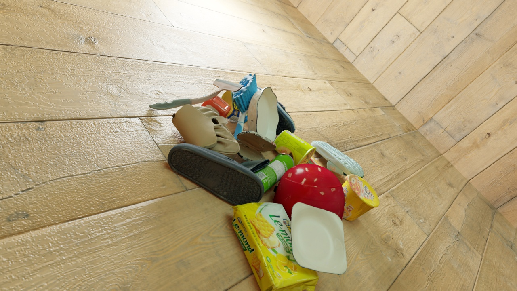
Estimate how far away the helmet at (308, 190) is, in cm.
105.6
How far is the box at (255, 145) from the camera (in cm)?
114.1
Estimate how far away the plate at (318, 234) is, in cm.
91.1
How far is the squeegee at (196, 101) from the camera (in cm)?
109.1
